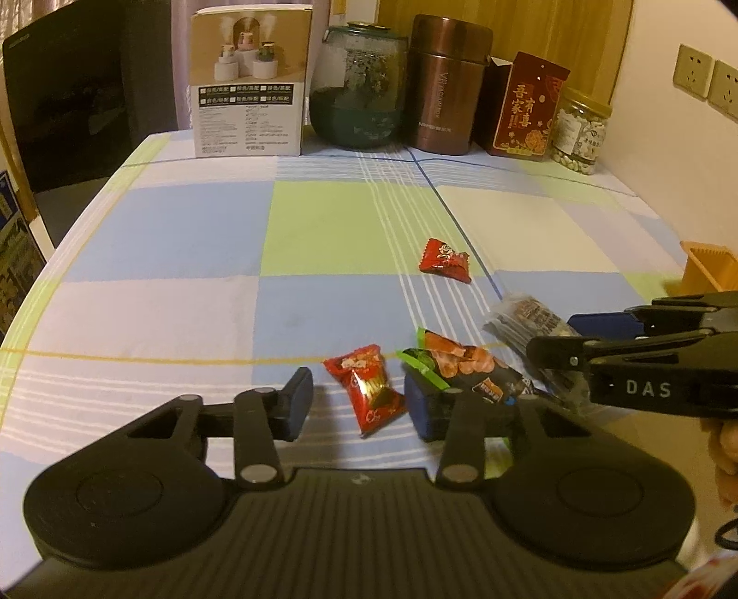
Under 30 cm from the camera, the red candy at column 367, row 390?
Yes
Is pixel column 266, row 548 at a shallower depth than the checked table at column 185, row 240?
Yes
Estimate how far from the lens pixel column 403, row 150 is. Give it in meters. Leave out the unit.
0.433
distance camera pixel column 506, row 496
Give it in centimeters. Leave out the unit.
5.1
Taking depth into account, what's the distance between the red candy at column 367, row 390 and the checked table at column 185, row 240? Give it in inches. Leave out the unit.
7.6
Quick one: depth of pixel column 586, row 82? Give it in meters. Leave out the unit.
0.461
